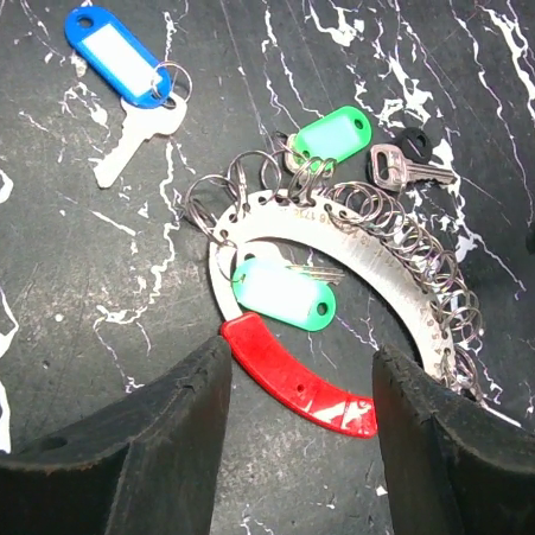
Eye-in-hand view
1. Which way across the photo must the blue-headed key be dragged so that it reaches the green tag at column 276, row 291? Answer right or left.
Right
2. Say whether the blue-headed key appears up or down from the green tag in the image.
Up
